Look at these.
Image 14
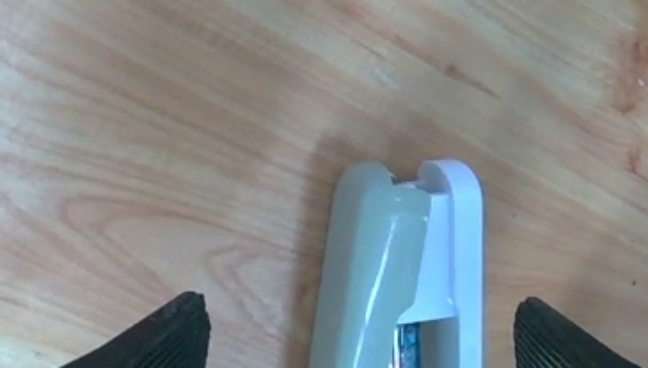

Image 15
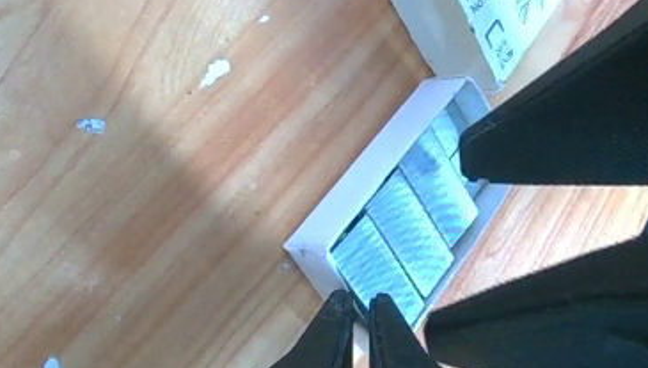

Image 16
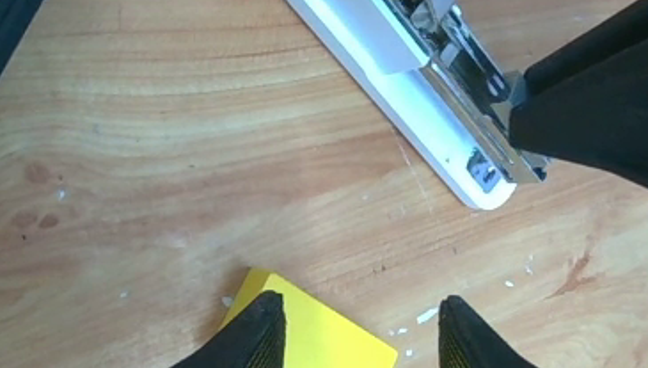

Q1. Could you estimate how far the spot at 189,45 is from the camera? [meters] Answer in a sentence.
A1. The spot at 189,45 sits about 0.200 m away.

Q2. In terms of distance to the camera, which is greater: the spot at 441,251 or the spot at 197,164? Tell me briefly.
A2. Looks like the spot at 441,251.

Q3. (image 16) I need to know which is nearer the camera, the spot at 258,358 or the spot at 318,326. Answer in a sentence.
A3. The nearer one is the spot at 258,358.

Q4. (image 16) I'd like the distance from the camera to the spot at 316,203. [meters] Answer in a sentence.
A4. It's roughly 0.220 m from the lens.

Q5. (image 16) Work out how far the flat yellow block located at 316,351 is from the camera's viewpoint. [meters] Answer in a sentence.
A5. That's 0.205 m.

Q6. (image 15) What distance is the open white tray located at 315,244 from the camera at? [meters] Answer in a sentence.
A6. It's about 0.149 m away.

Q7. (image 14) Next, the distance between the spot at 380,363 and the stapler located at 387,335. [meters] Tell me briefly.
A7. Estimated: 0.009 m.

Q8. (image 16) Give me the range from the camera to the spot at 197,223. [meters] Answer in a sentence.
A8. The camera is 0.200 m from the spot at 197,223.

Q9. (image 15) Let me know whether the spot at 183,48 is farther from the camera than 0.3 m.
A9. No.

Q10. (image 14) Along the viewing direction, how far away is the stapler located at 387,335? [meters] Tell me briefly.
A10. Estimated at 0.215 m.

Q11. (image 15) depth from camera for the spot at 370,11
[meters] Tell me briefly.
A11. About 0.170 m.

